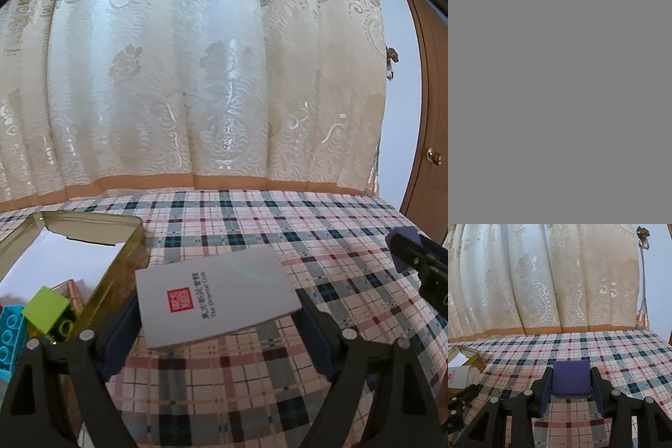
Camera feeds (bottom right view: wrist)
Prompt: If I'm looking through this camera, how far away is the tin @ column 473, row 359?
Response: I'd say 23.6 cm.

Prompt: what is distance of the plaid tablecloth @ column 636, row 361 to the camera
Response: 24.1 cm or so.

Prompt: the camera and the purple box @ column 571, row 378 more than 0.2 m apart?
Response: no

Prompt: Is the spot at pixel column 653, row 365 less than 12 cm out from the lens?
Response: no

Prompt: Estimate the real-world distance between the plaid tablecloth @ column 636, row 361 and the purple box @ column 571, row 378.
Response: Around 22.5 cm, point to point.

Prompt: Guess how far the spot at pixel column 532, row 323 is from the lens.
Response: 43.3 cm or so.

